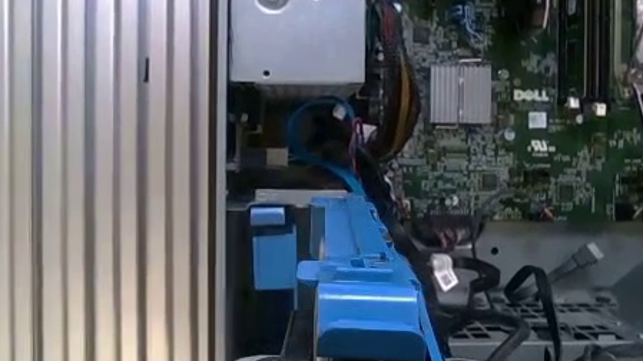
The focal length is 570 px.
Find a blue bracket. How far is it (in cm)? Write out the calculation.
Location: (274, 244)
Opposite edges: (271, 207), (276, 290)
Size in the image = sqrt((276 - 271)**2 + (290 - 207)**2) = 83 px
Real size ~ 4.0 cm
Depth = focal length * real size / size in the image = 570 * 4.0 / 83 = 27.5 cm
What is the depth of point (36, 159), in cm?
42.0
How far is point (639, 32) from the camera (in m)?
0.409
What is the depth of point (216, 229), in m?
0.259
